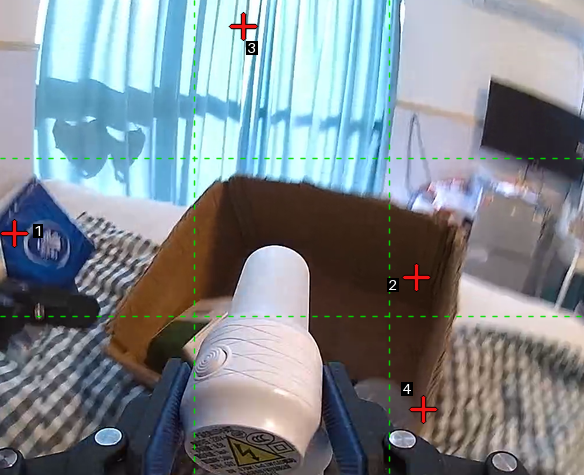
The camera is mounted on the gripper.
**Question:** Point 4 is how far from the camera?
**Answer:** approx. 21.6 cm

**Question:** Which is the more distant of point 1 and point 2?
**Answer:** point 2

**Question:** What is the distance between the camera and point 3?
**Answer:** approx. 196.0 cm

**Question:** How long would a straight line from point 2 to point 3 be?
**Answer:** approx. 212.1 cm

